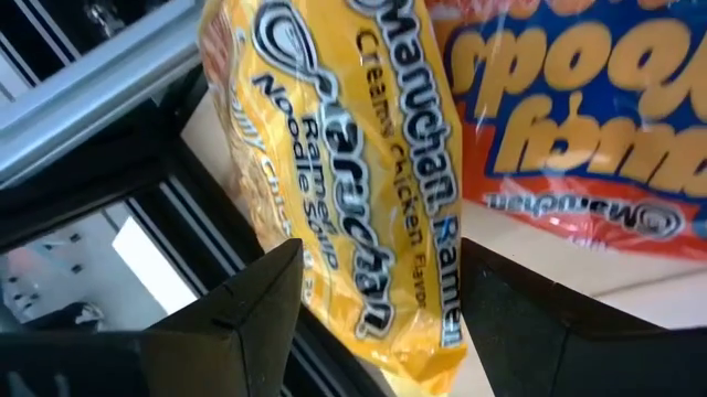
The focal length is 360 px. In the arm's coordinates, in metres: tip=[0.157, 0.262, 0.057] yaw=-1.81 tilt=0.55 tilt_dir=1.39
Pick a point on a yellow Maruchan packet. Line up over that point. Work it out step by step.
Yellow Maruchan packet: at (354, 175)
Spot straight below the gripper: (385, 258)
Error right in the image ≈ -0.005 m
Error up in the image ≈ 0.029 m
Image right, in the arm's axes = (cos(yaw), sin(yaw)) = (cos(-1.81), sin(-1.81)) = (-0.237, -0.972)
Image up, in the arm's axes = (-sin(yaw), cos(yaw)) = (0.972, -0.237)
Move = error right × image right + error up × image up = -0.005 × (-0.237, -0.972) + 0.029 × (0.972, -0.237) = (0.029, -0.002) m
Target = tip + move = (0.157, 0.262) + (0.029, -0.002) = (0.186, 0.260) m
Length of the move = √(0.029² + (-0.002)²) = 0.029 m
Already lined up (within 0.02 m)? 0.029 ≥ 0.02, so no
